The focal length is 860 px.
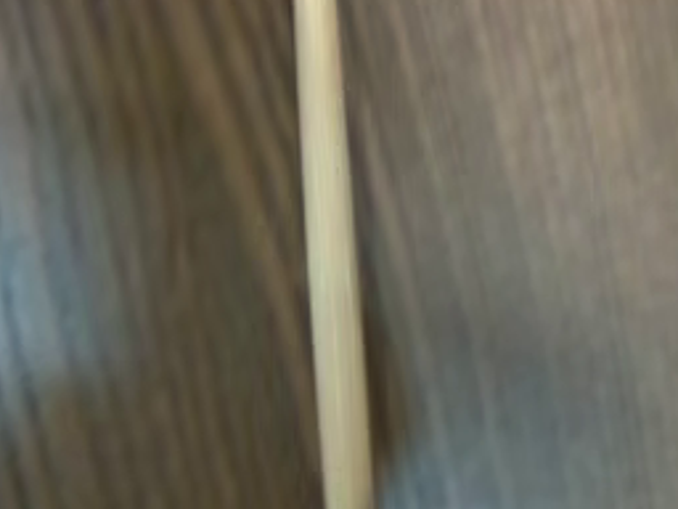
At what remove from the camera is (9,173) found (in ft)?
0.405

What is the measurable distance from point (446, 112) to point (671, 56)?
0.140 feet

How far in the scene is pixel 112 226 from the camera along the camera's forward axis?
12.6cm

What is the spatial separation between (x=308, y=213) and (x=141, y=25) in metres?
0.035

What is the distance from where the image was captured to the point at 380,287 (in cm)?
13.5

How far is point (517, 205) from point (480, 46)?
26mm

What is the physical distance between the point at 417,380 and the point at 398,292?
0.57 inches

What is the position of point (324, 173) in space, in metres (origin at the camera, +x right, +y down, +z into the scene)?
(-0.002, -0.012, 0.132)

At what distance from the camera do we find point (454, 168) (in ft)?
0.451

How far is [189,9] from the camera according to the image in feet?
0.421

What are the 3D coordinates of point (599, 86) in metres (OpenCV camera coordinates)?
(0.044, -0.028, 0.143)

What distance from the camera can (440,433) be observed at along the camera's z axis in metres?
0.138

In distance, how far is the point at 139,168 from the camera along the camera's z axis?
0.127 m

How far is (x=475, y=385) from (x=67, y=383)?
0.062m

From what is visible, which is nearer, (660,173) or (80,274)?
(80,274)

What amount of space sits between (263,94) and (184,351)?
0.130 ft

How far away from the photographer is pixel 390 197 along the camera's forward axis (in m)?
0.135

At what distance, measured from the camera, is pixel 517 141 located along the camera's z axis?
0.140m

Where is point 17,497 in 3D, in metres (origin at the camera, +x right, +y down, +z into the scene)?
(-0.045, 0.034, 0.124)
